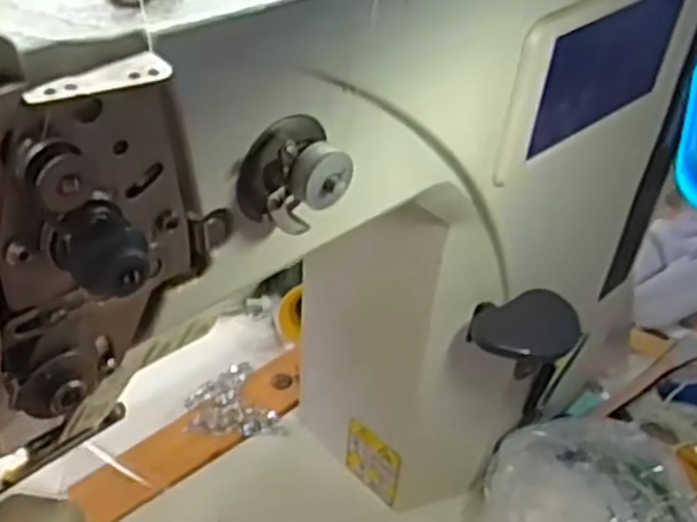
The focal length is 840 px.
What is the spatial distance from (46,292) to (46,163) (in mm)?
52

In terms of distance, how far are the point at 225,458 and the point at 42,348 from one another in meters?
0.38

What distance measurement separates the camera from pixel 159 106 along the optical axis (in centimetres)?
24.8

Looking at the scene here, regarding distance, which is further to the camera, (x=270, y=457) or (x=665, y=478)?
(x=270, y=457)

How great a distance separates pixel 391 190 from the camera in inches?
13.60

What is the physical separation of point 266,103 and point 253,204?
33mm

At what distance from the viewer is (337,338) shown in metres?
0.55

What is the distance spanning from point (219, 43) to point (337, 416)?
386 millimetres

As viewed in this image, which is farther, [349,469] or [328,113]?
[349,469]

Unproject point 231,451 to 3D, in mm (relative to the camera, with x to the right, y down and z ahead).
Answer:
(-88, 143, 618)

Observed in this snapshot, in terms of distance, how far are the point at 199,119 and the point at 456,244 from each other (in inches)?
8.13

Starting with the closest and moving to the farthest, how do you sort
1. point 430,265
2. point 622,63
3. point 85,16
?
point 85,16
point 622,63
point 430,265

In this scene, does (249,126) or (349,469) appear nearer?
(249,126)

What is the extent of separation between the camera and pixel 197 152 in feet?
0.87

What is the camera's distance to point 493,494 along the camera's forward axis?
0.53 metres

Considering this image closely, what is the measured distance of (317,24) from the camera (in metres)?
0.27

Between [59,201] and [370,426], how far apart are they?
37.9 cm

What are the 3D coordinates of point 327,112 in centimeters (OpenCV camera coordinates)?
(-0.8, -5.2, 29.8)

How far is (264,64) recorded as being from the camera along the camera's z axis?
10.54 inches

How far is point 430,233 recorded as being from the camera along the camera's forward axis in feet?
1.45

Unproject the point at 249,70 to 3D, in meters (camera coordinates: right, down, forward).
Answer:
(-0.031, -0.059, 0.264)

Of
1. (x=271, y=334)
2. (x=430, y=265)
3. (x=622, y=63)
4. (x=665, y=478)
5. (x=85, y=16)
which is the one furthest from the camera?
(x=271, y=334)

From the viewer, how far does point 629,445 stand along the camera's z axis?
0.54 metres
